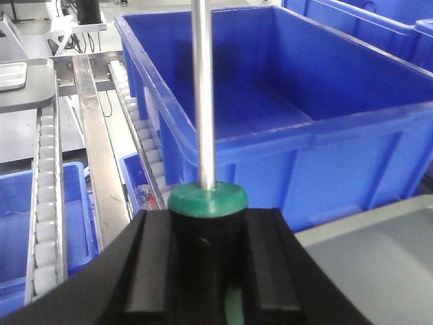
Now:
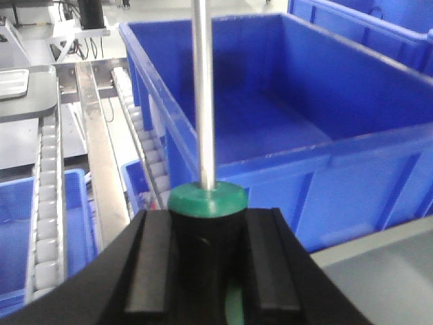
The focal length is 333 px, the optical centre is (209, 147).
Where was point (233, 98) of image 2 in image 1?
[228, 89]
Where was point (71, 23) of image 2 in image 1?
[68, 18]
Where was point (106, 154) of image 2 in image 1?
[103, 142]
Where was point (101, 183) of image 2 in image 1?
[98, 169]
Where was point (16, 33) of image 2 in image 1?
[14, 28]
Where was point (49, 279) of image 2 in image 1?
[49, 258]
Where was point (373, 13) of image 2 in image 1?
[366, 7]
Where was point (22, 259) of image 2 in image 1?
[22, 251]
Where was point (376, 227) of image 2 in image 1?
[362, 207]
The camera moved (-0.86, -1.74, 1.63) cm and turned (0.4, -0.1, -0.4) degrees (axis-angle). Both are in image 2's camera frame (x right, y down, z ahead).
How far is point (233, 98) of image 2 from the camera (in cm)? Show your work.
In image 1: (228, 89)
Lens distortion: small
Without the rotation = (228, 89) rotated by (-0.4, 0.1, 0.4) degrees = (229, 92)
Parallax in y = 92 − 98 = -6 px, too small to triangulate
Estimated depth ≈ 75.3 cm
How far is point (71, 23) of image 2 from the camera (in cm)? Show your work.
In image 1: (68, 18)
Lens distortion: small
Without the rotation = (68, 18) rotated by (-0.4, 0.1, 0.4) degrees = (70, 20)
Parallax in y = 20 − 23 = -3 px, too small to triangulate
Estimated depth ≈ 124.0 cm
